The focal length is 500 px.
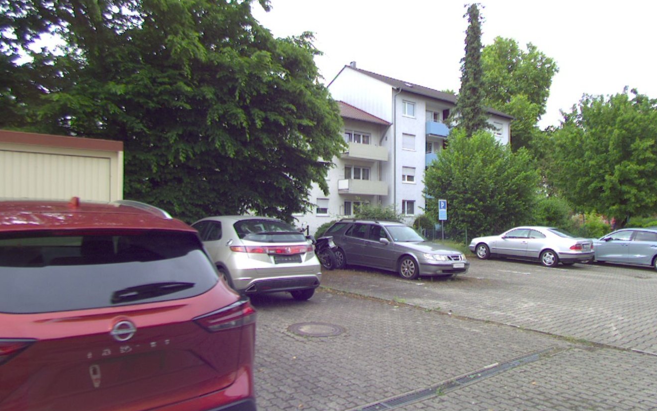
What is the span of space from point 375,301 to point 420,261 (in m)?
3.77

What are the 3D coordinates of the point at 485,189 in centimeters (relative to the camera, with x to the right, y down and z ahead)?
(666, -64, 2094)

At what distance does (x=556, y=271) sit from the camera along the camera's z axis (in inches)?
602

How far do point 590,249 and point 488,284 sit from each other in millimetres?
7567

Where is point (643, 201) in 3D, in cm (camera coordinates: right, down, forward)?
(1935, -20, 3024)

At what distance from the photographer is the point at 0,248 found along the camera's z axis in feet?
7.08

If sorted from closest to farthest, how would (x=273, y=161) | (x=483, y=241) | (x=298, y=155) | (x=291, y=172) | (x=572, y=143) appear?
(x=291, y=172), (x=273, y=161), (x=298, y=155), (x=483, y=241), (x=572, y=143)

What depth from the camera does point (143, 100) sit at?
1068 centimetres

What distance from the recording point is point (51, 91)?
10974 mm

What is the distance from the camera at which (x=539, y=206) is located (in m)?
23.1

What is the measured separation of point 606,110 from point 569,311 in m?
27.9

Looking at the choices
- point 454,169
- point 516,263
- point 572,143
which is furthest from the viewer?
point 572,143

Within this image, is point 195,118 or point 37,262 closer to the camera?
point 37,262

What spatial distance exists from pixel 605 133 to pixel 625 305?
2616cm

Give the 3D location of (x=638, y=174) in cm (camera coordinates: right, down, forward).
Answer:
(1868, -177, 2968)

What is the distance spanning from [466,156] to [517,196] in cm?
275

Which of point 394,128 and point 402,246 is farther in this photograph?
point 394,128

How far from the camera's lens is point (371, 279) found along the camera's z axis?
1208 centimetres

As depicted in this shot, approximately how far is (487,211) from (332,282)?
13.0 meters

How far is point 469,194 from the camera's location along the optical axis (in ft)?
68.3

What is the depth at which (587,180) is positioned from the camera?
3179 cm

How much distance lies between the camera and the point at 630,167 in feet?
96.9

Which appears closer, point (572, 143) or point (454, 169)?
point (454, 169)
